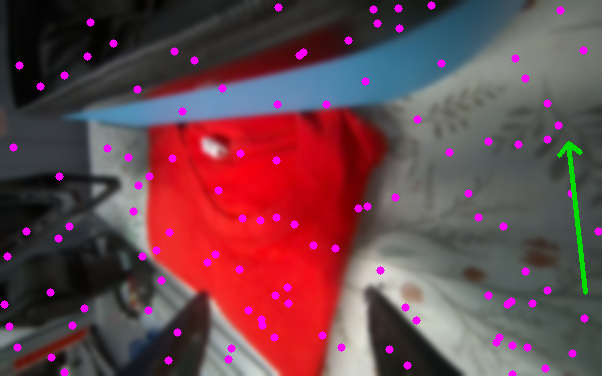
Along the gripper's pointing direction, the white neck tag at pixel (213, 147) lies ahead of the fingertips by 106 mm.
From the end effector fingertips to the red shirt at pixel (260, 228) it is 69 mm.
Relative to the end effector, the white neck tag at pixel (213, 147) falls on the left.
